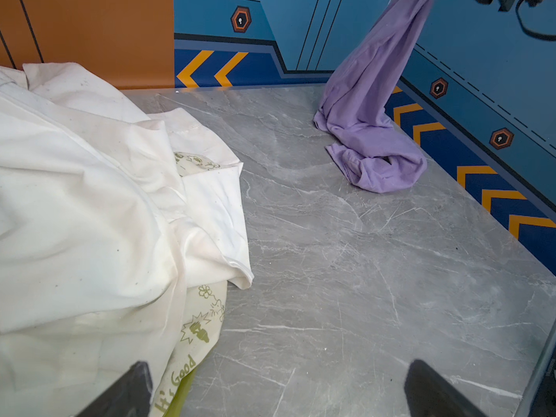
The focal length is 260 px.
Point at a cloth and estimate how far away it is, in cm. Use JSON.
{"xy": [380, 159], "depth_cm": 56.9}
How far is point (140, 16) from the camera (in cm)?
43.1
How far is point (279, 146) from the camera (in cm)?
51.3
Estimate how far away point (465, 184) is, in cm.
70.9
